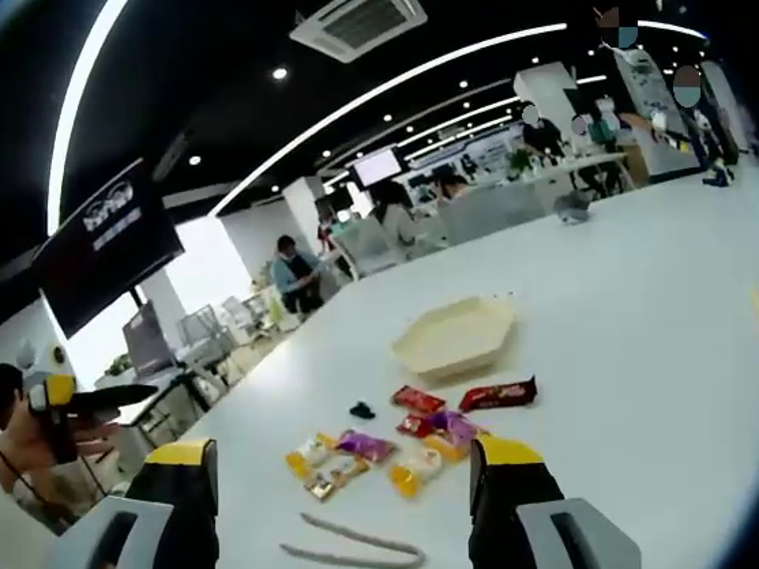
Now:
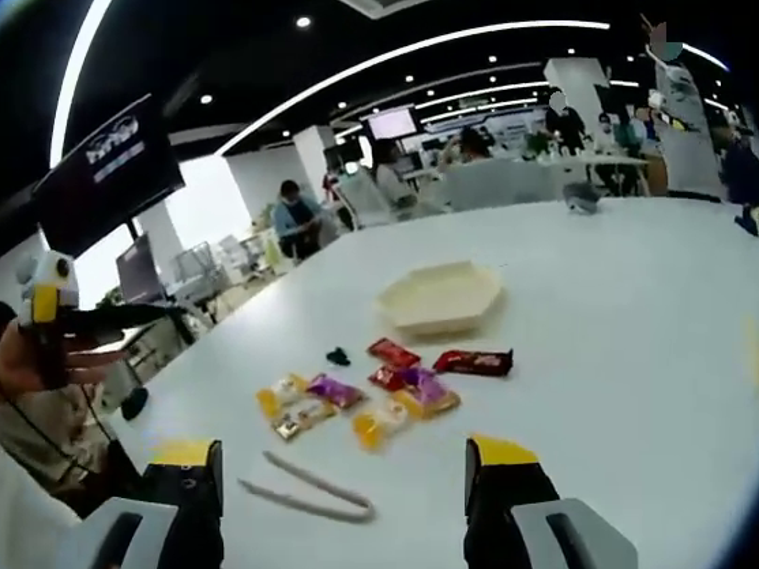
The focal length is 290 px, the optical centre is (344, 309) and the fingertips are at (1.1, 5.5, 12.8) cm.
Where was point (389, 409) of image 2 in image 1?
[422, 455]
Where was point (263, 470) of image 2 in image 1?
[303, 532]
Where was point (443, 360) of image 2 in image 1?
[468, 398]
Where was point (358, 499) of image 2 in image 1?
[405, 547]
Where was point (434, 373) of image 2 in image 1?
[461, 413]
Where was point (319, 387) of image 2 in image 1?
[348, 443]
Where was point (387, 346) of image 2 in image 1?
[410, 393]
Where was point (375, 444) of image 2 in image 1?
[414, 492]
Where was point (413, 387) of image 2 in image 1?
[443, 430]
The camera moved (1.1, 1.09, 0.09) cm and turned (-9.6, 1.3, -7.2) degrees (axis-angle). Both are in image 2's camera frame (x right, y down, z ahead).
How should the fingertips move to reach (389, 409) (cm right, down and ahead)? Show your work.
In image 1: (422, 455)
Lens distortion: too large to triangulate
Depth by eye ≈ 27.5 cm
Right of the camera ≈ 4.5 cm
Down from the camera ≈ 10.0 cm
From the fingertips = (right, down, depth) - fingertips = (4.5, 10.0, 27.5) - (1.1, 5.5, 12.8) = (3.4, 4.5, 14.7) cm
If I closed now, would that point be between the fingertips? no
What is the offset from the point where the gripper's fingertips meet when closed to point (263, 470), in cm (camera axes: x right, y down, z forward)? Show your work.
In image 1: (303, 532)
Lens distortion: too large to triangulate
Depth by eye ≈ 27.0 cm
Right of the camera ≈ -8.8 cm
Down from the camera ≈ 17.5 cm
From the fingertips = (right, down, depth) - fingertips = (-8.8, 17.5, 27.0) - (1.1, 5.5, 12.8) = (-9.9, 12.0, 14.2) cm
If I closed now, would that point be between the fingertips? no
